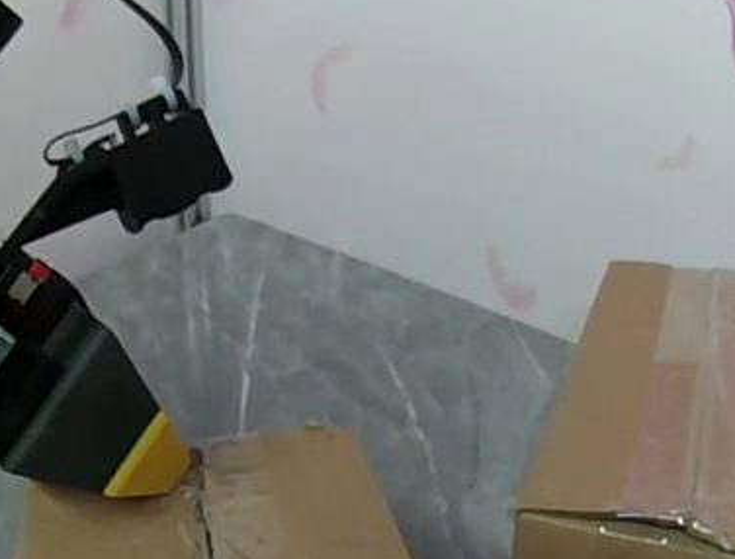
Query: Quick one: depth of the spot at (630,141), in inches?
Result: 24.4
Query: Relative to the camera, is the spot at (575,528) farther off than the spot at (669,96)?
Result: No.
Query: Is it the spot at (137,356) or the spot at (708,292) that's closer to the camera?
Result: spot at (708,292)
